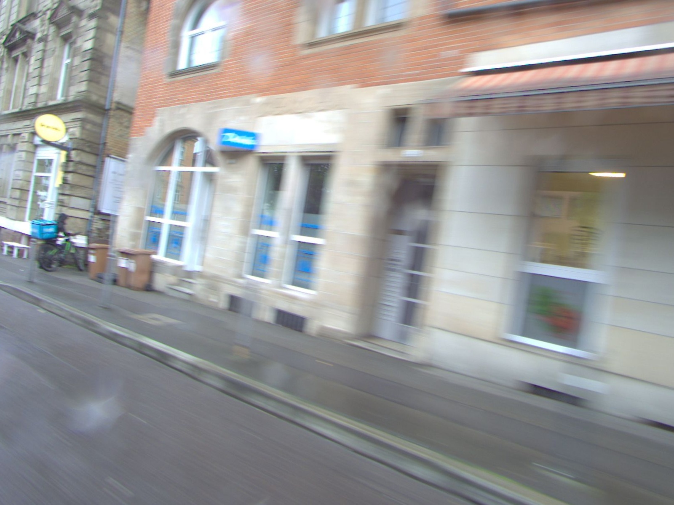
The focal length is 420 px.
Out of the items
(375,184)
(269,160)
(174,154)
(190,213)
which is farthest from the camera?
(174,154)

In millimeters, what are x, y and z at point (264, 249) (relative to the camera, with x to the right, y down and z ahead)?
(-1435, -52, 8244)

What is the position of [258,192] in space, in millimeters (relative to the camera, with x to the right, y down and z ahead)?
(-1591, -1154, 8429)

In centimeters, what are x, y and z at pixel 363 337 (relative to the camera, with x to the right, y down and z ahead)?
(45, 138, 699)

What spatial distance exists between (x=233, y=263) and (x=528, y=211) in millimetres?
5496

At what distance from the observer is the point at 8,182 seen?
17.4 m

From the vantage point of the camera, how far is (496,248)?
531 cm

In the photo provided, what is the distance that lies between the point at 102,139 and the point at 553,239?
13468 mm

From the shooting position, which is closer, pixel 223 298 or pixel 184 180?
pixel 223 298

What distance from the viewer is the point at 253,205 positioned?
8.37 meters

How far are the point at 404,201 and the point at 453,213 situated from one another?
1.66 m

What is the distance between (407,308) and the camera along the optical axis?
317 inches

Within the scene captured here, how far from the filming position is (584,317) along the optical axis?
4.84 meters

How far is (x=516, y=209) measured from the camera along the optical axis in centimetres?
523

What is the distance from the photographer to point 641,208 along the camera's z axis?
4.45 metres

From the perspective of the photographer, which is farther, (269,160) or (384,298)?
(269,160)

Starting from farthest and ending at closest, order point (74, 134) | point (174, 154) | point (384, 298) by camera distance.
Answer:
point (74, 134), point (174, 154), point (384, 298)

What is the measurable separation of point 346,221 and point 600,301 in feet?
12.1

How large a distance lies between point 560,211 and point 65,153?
47.2 ft

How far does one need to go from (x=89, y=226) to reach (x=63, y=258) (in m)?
1.83

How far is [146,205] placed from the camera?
35.9 ft

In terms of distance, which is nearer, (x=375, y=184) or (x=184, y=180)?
(x=375, y=184)

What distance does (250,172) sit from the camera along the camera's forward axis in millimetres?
8320
